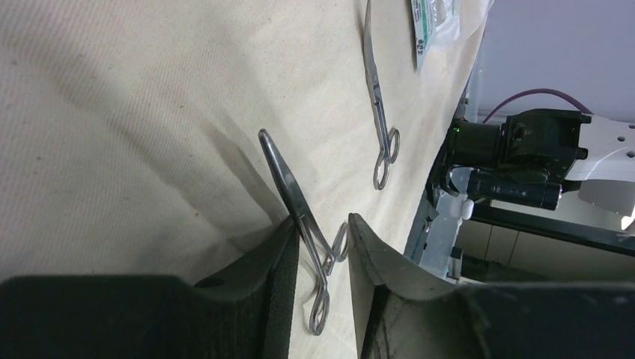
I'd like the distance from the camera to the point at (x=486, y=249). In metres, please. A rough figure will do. Somewhere near 4.04 metres.
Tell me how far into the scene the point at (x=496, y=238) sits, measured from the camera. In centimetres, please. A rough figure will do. Its depth is about 400 centimetres.
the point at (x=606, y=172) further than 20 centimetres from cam Yes.
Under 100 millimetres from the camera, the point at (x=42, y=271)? Yes.
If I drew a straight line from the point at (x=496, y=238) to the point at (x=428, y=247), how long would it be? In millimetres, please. 4075 millimetres or so.
